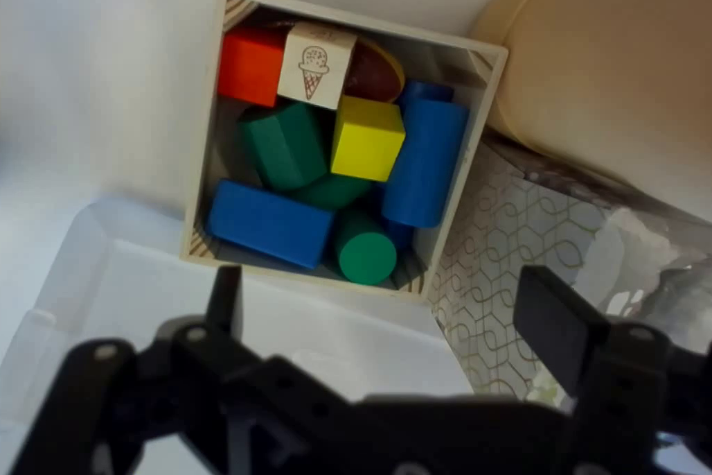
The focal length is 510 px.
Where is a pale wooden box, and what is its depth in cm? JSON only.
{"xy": [458, 61], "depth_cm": 24.3}
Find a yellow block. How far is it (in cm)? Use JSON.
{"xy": [369, 130], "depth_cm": 23.8}
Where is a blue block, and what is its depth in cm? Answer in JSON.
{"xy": [261, 220], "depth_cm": 25.2}
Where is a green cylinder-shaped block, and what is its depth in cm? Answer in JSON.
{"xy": [363, 245], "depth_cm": 25.6}
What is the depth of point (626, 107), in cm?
16.8
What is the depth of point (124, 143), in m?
0.29
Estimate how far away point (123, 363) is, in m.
0.10
